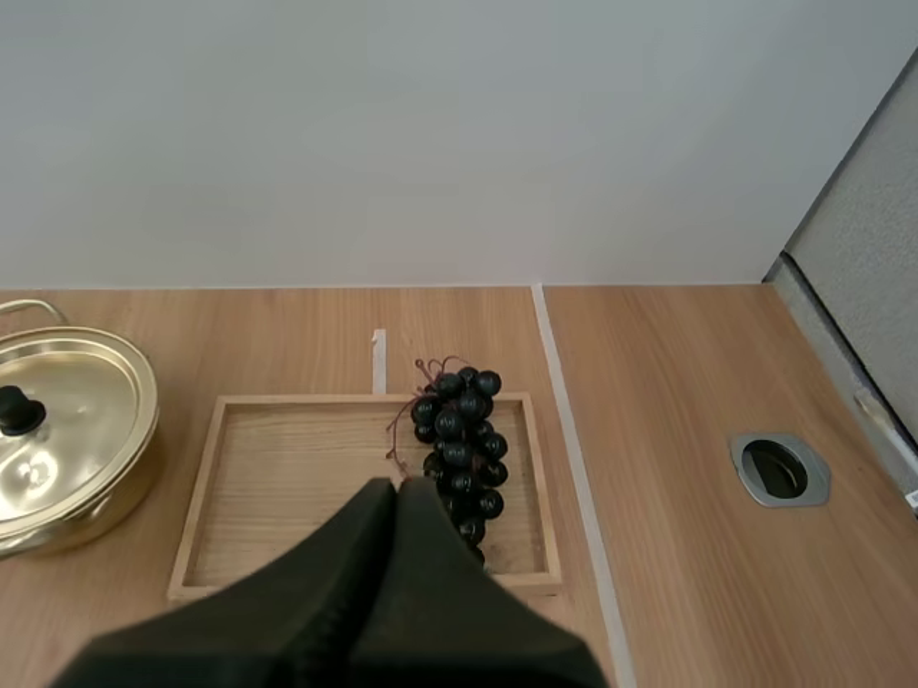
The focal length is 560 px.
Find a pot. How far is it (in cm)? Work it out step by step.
Position in the image: (78, 386)
Edge pixels: (79, 327), (79, 543)
Apparent size = 543 - 327 = 216 px
Actual size ≈ 16.0 cm
Distance = focal length * actual size / apparent size = 560 * 16.0 / 216 = 41.5 cm
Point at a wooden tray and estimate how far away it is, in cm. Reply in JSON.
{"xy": [284, 459], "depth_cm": 43.9}
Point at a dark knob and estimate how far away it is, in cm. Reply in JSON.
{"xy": [20, 412], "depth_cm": 35.8}
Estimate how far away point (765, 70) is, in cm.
43.0
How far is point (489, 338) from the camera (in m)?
0.54
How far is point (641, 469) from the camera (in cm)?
46.2
